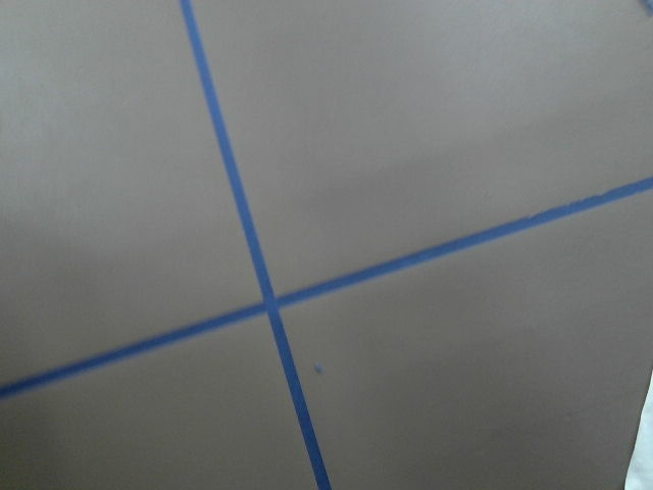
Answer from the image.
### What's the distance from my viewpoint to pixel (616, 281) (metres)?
0.399 meters

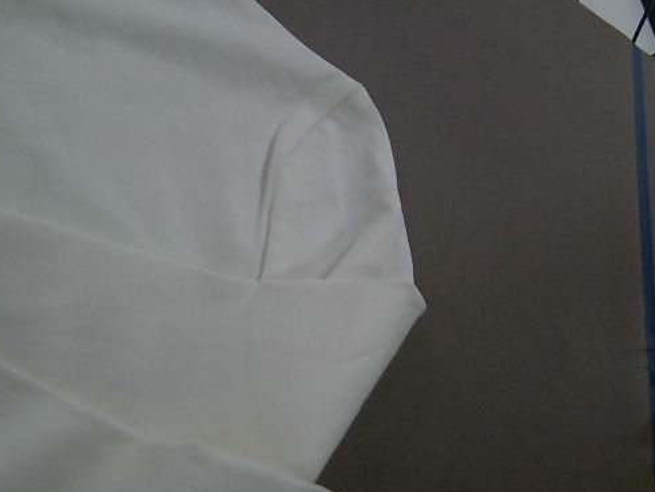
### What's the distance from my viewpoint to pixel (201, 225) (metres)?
0.217 meters

